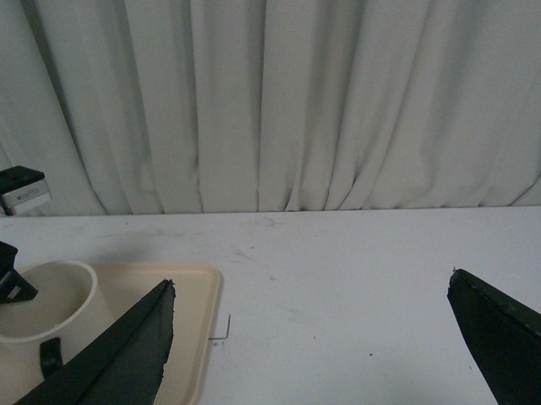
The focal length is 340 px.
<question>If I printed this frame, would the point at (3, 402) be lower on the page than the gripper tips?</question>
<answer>yes</answer>
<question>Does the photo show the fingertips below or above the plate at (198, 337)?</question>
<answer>above</answer>
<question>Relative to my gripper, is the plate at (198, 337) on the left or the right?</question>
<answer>left</answer>
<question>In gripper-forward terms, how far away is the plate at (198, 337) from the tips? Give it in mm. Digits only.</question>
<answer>186</answer>
